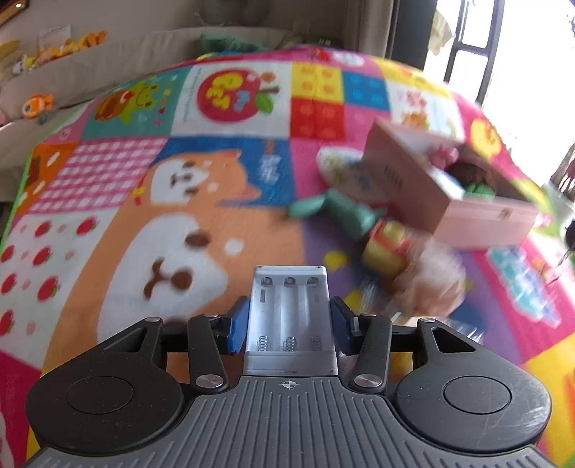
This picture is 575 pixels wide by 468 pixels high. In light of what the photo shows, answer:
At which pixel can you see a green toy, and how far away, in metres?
(338, 211), 0.249 metres

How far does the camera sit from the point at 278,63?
1.452ft

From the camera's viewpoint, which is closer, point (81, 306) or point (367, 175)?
point (81, 306)

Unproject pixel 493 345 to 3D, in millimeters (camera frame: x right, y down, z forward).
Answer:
(179, 94, 171)

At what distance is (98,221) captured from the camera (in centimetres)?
23.8

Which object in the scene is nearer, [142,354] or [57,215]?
[142,354]

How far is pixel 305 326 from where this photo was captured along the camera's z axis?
124 mm

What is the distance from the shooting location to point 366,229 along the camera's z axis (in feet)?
0.753

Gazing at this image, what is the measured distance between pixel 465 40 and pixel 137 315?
3.481 m

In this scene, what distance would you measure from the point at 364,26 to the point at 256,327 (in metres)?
0.969

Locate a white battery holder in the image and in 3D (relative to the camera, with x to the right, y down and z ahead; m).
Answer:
[290,313], at (0.001, 0.038, 0.131)

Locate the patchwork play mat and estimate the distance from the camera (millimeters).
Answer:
[144, 202], 261 millimeters

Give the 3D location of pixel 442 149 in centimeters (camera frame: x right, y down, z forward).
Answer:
(25.0, -14.3, 37.0)

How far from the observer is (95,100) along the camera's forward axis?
15.80 inches

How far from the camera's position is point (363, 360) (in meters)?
0.070

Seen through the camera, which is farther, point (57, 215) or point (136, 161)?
point (136, 161)

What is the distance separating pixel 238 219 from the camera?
0.827 ft

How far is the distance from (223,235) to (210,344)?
0.539 ft

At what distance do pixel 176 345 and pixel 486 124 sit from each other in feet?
2.495

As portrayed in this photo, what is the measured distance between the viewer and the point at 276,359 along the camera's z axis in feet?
0.357
